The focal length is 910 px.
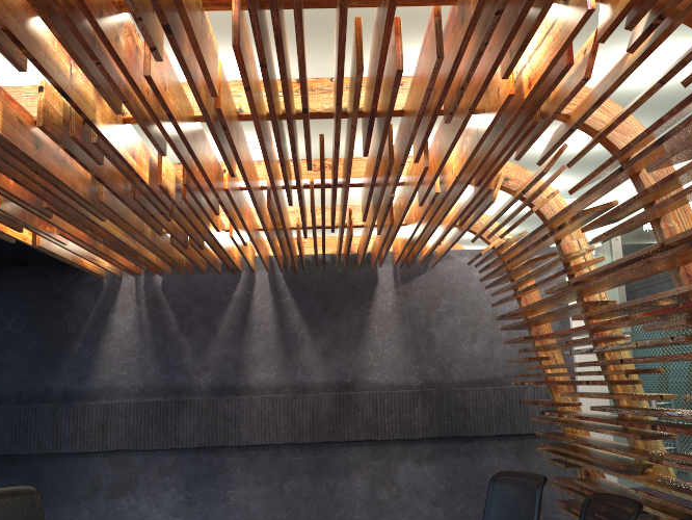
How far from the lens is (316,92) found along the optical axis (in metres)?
4.34

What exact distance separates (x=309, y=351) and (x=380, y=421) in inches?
37.8

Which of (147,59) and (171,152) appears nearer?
(147,59)

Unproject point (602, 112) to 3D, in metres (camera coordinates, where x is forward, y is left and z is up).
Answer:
(4.36, -1.24, 0.71)

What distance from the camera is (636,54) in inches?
126

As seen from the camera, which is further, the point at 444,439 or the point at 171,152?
the point at 444,439

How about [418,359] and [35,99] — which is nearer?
[35,99]

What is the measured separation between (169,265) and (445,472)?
3.27m

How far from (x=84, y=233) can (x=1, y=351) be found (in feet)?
9.21

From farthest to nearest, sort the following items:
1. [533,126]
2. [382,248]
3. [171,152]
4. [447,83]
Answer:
[382,248] > [171,152] > [533,126] > [447,83]

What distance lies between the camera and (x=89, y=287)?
914 cm

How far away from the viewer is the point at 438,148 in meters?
4.76

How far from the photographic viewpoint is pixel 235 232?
7020 millimetres

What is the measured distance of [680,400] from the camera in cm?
722

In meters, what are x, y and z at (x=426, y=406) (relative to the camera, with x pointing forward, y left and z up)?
(9.05, -0.78, -1.39)

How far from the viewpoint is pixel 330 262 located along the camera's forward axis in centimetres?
923

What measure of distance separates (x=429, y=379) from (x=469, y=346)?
0.50 m

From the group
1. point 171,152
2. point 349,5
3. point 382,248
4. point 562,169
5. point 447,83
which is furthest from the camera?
point 382,248

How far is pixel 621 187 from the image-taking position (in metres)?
7.95

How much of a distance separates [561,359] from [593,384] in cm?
197

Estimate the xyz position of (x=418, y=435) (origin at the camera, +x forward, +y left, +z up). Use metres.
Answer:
(9.01, -0.69, -1.65)

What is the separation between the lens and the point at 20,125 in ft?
13.5

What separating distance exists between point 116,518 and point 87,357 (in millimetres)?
1504
